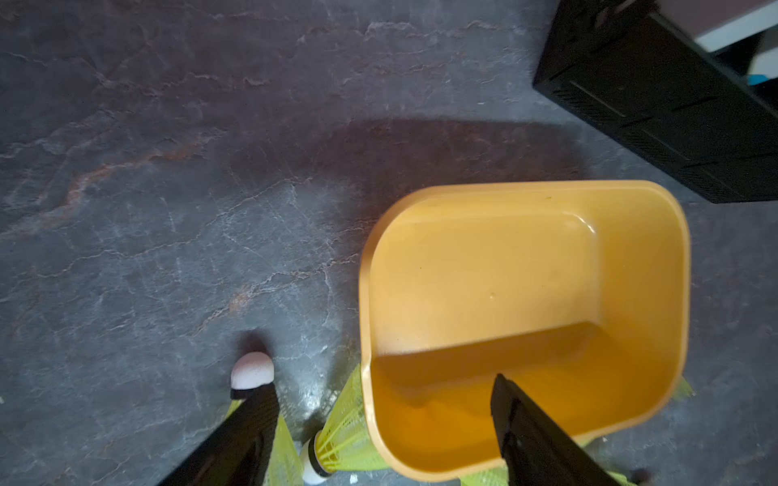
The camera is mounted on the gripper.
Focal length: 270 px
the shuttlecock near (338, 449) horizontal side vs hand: Left
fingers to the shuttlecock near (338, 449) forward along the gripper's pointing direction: 1.5 inches
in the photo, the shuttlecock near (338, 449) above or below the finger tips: Below
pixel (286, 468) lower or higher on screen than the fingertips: Lower
